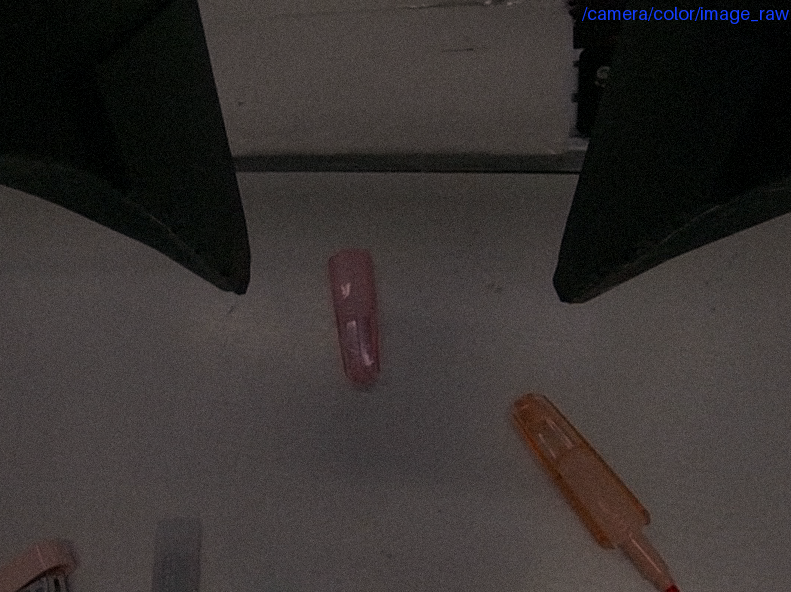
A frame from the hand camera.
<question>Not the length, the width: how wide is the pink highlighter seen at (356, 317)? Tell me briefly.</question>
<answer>About 1 inch, judging by the image.</answer>
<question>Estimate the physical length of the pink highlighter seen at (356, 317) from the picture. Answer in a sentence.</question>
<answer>I'd guess 3 inches.</answer>
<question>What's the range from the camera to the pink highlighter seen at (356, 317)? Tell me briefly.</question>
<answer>Roughly 13 inches.</answer>
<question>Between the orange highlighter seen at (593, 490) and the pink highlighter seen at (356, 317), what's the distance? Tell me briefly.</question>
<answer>Around 6 inches.</answer>
